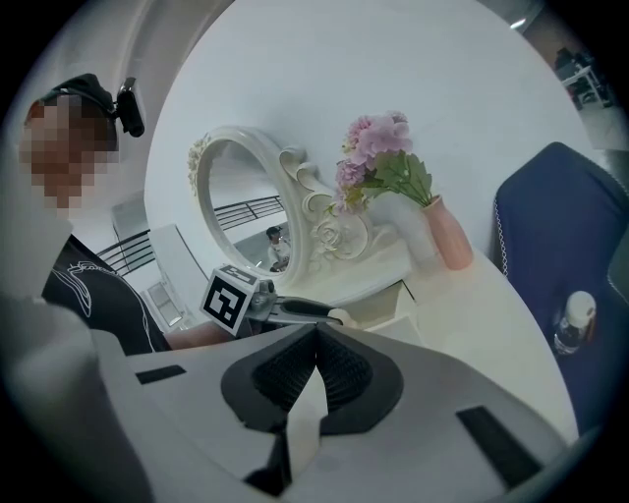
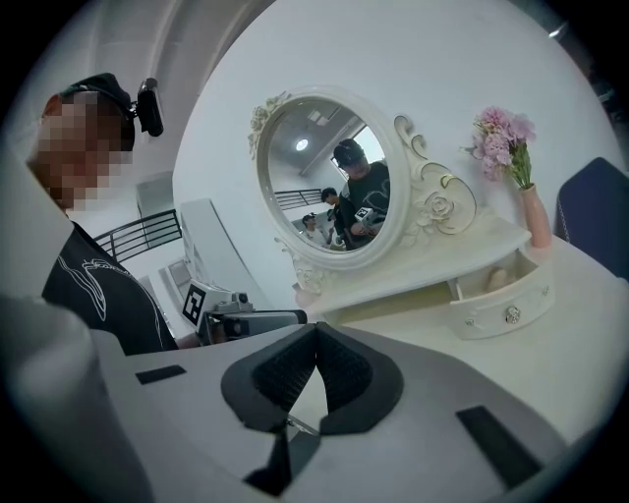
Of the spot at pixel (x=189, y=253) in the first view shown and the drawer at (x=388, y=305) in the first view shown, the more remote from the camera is the spot at pixel (x=189, y=253) in the first view shown.
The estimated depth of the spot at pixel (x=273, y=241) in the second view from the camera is 28.4 inches.
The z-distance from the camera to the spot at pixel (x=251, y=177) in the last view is 25.8 inches.
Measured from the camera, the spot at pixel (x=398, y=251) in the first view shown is 9.8 inches away.
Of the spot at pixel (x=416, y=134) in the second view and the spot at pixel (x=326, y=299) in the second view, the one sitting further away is the spot at pixel (x=326, y=299) in the second view.
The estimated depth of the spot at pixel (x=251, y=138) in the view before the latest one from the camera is 13.2 inches.
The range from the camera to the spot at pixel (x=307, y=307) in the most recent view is 23.6 inches.
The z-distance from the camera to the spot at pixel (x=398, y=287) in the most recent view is 11.8 inches.
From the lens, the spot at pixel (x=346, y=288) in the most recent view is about 20.7 inches away.
